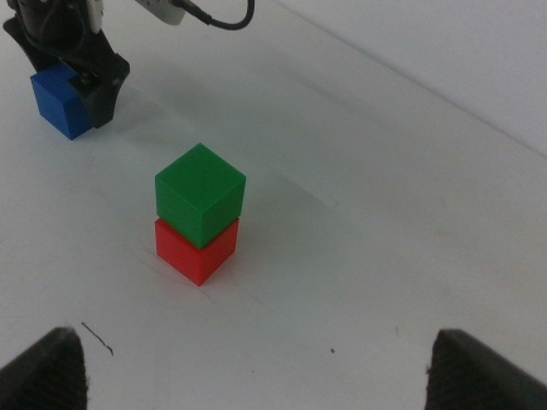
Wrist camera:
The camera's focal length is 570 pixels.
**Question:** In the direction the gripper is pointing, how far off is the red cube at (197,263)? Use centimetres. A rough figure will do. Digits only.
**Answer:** 32

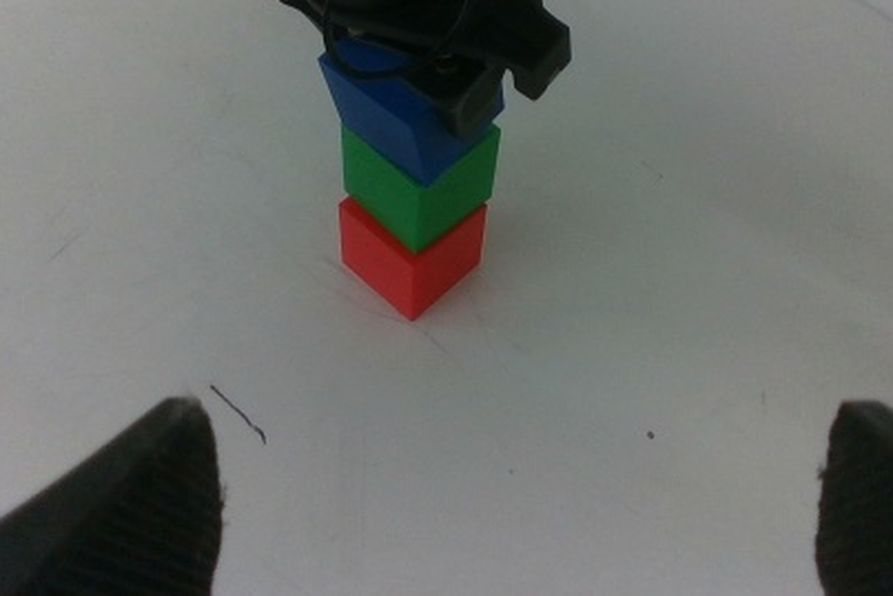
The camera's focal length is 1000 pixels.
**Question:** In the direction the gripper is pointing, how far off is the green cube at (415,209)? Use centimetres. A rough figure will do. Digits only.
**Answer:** 30

